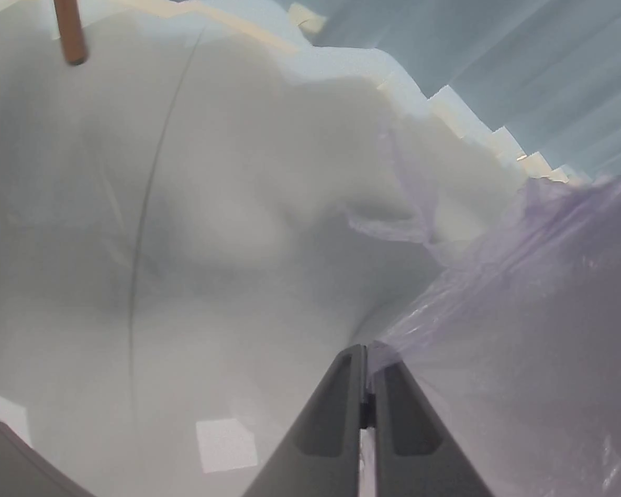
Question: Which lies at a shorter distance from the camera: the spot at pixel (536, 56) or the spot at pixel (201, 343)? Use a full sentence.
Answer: Of the spot at pixel (201, 343) and the spot at pixel (536, 56), the one nearer the lens is the spot at pixel (201, 343).

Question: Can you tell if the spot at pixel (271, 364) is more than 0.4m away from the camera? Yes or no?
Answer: no

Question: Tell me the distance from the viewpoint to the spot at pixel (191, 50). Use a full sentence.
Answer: The range from the camera to the spot at pixel (191, 50) is 0.279m.

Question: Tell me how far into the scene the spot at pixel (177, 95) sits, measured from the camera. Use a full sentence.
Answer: From the viewpoint of this photo, the spot at pixel (177, 95) is 0.257m away.

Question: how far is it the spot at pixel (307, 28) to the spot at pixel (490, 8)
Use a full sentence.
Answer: The 3D distance between the spot at pixel (307, 28) and the spot at pixel (490, 8) comes to 0.275m.

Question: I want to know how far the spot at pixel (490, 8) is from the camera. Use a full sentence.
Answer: The spot at pixel (490, 8) lies at roughly 0.241m from the camera.

